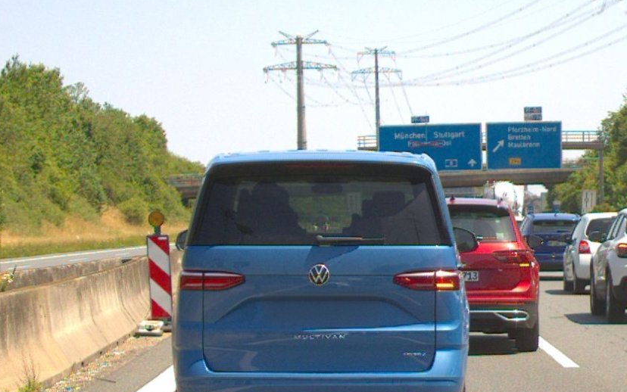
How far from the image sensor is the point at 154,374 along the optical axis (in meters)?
23.5

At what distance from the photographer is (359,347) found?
16.0 metres

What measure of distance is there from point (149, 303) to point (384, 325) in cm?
1699

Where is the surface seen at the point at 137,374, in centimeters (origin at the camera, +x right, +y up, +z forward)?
(-159, -160, 2347)

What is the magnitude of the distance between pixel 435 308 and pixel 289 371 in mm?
985

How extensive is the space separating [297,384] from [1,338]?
4.00 metres

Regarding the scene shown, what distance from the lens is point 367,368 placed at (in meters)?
16.0

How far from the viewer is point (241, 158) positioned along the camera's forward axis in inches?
653

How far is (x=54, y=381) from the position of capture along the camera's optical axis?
20.4m

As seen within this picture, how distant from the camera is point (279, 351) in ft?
52.5

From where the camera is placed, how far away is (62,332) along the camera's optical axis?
22.9m

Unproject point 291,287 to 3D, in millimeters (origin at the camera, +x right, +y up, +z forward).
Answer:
(-134, -557, 15992)

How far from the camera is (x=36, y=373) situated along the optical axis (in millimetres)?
20445

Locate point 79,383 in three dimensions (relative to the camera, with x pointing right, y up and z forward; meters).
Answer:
(-2.01, -1.60, 22.35)

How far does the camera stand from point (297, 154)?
16.4 m
